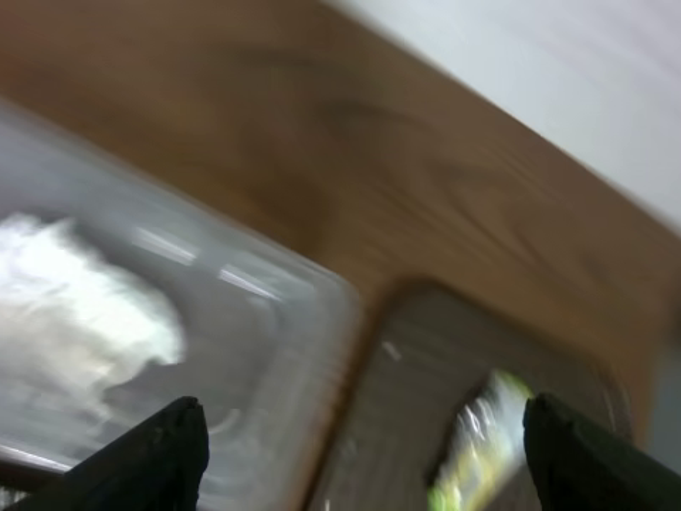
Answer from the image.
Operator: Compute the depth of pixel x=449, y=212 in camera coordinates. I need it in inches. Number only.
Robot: 16.8
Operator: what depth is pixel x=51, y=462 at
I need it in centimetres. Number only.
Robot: 28.8
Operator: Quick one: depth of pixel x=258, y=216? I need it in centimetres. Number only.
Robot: 36.3
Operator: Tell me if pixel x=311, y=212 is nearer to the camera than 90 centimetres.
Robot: Yes.
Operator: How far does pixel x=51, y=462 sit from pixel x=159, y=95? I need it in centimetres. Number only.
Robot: 25.9
